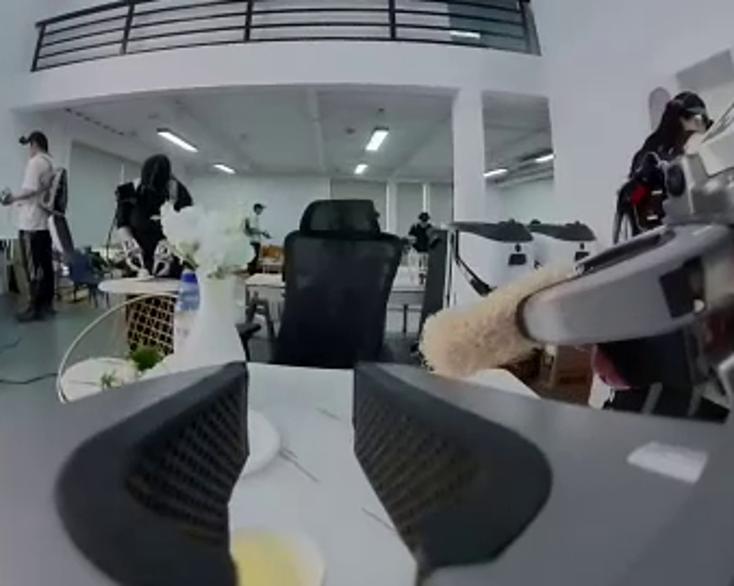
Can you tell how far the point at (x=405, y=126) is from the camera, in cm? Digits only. 424.0
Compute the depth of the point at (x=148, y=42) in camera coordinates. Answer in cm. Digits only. 228.0
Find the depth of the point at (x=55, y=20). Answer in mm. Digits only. 1887
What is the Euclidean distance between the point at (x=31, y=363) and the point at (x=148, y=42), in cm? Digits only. 334.2
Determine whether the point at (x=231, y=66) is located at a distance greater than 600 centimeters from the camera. no
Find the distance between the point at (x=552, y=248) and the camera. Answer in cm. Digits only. 229.1
